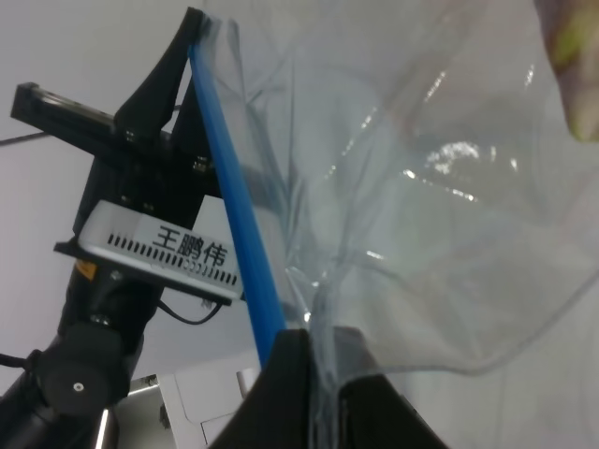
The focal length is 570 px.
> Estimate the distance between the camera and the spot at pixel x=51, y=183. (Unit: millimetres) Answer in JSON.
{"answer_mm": 643}
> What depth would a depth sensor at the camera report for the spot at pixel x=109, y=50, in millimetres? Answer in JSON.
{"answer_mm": 599}
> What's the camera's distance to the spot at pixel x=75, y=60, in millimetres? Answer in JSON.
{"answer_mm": 594}
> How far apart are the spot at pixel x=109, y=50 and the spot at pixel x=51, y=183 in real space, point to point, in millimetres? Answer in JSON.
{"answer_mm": 162}
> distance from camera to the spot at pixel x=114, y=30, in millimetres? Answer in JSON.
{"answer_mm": 591}
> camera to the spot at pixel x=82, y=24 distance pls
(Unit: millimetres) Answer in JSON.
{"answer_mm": 579}
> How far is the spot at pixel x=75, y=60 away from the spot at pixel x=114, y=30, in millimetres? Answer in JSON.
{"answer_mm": 51}
